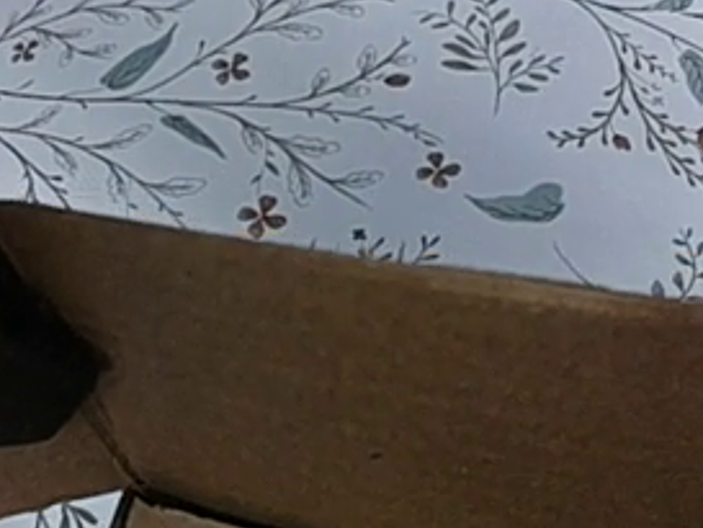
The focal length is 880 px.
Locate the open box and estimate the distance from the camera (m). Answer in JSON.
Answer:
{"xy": [588, 423], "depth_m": 0.077}

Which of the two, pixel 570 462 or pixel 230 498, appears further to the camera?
pixel 230 498

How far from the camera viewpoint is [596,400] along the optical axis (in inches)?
2.92

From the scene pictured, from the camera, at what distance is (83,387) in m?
0.097

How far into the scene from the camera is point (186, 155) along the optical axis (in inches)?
10.96

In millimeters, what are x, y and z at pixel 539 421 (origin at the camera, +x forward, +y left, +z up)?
(78, -17, -14)

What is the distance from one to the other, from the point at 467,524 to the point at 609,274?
0.521 ft

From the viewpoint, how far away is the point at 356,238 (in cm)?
25.6

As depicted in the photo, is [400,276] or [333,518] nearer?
[400,276]

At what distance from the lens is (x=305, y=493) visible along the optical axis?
3.99 inches

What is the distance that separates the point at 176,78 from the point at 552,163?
0.132 meters

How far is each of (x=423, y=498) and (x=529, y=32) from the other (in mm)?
226

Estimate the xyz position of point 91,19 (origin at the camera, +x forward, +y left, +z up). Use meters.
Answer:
(0.318, 0.100, 0.093)

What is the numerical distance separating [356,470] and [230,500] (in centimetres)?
2.4

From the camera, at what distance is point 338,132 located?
27.6 centimetres

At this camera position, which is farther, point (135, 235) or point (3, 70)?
point (3, 70)

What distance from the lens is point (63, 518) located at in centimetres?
22.4

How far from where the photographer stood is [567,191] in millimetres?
255
